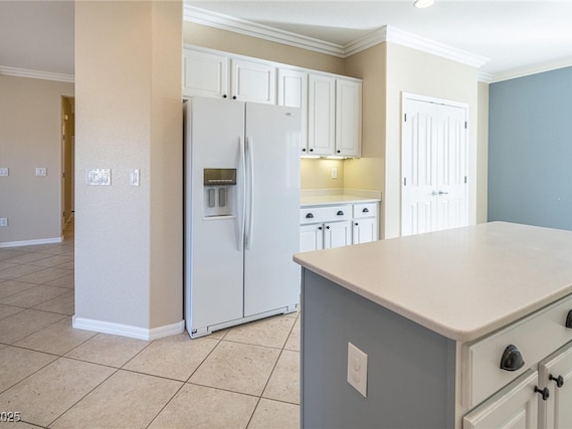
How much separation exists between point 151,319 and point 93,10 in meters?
2.24

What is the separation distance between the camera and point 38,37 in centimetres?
401

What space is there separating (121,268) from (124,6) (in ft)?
6.05

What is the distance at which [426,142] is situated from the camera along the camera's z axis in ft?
13.3

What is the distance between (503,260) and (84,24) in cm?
296

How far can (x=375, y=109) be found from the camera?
382 centimetres

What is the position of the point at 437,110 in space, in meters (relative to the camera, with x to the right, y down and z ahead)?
(1.79, -1.23, 4.15)

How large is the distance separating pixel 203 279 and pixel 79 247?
3.19ft

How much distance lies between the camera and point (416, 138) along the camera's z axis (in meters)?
3.96

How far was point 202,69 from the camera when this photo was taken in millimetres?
3067

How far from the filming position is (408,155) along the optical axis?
390cm

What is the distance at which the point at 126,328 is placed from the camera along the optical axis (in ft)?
8.40

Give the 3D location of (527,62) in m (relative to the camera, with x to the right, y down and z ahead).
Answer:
(3.20, -2.01, 4.67)

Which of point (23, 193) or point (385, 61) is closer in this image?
point (385, 61)

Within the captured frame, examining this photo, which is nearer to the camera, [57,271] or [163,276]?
[163,276]

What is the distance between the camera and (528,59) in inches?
179

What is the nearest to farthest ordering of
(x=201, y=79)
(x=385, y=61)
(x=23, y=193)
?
(x=201, y=79) < (x=385, y=61) < (x=23, y=193)

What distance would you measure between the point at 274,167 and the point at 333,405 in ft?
6.41

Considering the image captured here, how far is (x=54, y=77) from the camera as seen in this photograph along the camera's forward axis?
5.51 meters

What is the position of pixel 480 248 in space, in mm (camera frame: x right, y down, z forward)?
(791, 139, 1434)

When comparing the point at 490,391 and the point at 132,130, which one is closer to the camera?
the point at 490,391

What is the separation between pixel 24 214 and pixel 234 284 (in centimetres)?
468

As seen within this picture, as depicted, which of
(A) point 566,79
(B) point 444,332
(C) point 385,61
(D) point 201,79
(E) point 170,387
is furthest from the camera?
(A) point 566,79
